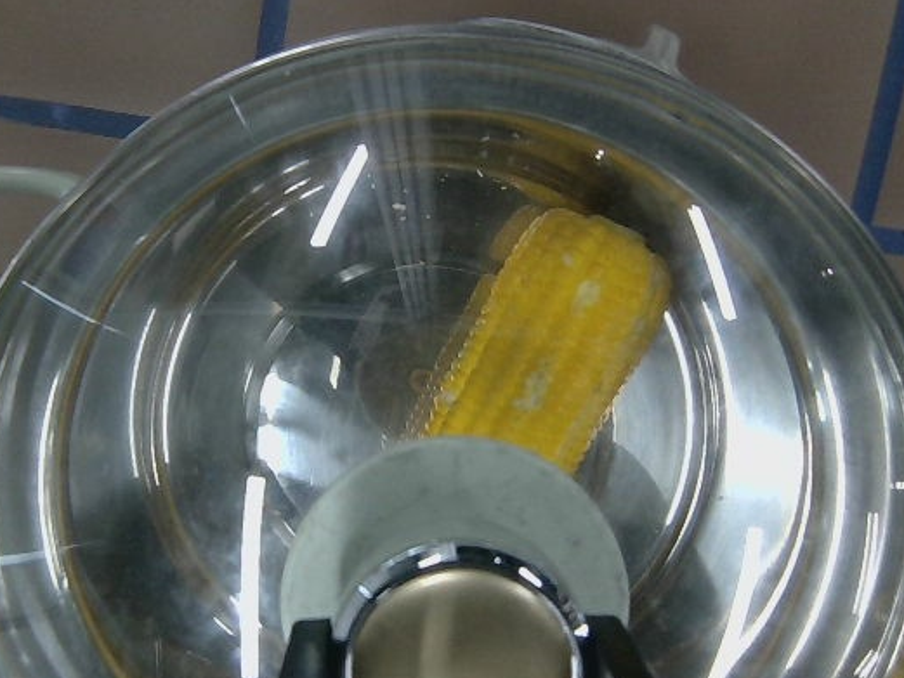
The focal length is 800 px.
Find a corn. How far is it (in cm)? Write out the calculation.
Position in the image: (571, 309)
Opposite edges: (471, 307), (626, 380)
Span in the image = sqrt((626 - 471)^2 + (380 - 307)^2) = 171 px
Real span ≈ 5.3 cm
Depth = focal length * real span / span in the image = 800 * 5.3 / 171 = 24.8 cm
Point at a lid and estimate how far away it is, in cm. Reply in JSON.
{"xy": [224, 323], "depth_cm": 27.5}
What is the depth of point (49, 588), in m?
0.210
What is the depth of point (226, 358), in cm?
28.3
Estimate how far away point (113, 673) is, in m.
0.219
